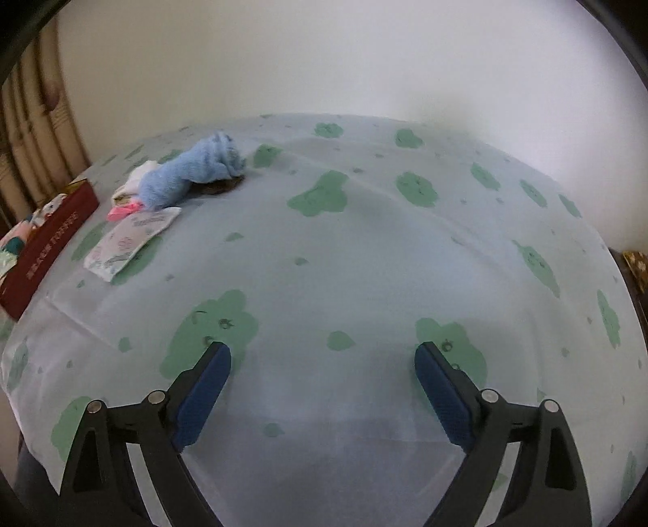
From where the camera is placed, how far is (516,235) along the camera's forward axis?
188mm

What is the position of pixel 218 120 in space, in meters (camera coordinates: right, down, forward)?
(-0.227, -0.337, 0.434)

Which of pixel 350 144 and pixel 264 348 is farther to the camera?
pixel 350 144

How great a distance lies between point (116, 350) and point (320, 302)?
0.474 ft

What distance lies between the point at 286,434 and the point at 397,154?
0.32 meters

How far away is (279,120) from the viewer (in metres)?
0.39

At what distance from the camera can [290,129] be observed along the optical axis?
358 mm

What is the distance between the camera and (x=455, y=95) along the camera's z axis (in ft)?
0.98

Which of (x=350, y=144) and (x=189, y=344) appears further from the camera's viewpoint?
(x=350, y=144)

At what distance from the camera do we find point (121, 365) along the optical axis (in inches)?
4.47

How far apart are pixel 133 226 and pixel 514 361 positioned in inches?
12.88

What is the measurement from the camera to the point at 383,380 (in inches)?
4.53

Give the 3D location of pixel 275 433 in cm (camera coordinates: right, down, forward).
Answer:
(-2.2, 7.3, 9.8)

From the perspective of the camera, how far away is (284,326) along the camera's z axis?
0.14 metres

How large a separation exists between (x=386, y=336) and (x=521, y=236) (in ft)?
0.61

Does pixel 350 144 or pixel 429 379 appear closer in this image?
pixel 429 379

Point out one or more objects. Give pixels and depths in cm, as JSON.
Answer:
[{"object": "blue towel", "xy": [194, 172], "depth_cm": 20.1}, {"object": "bedsheet", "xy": [364, 251], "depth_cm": 17.3}]

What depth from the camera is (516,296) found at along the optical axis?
14.3cm
